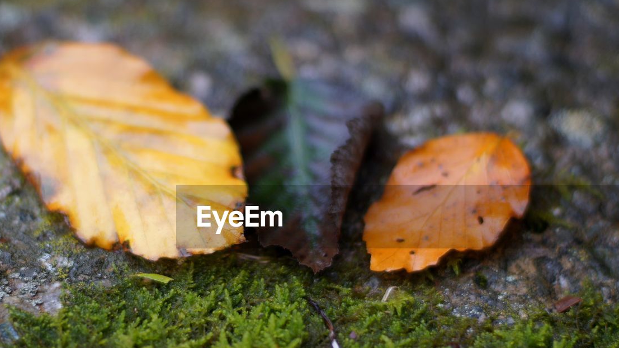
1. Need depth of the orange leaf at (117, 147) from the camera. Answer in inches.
about 7.7 inches
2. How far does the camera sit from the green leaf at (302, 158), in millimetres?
about 200 millimetres
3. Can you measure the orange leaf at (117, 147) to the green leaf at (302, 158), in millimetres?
about 39 millimetres
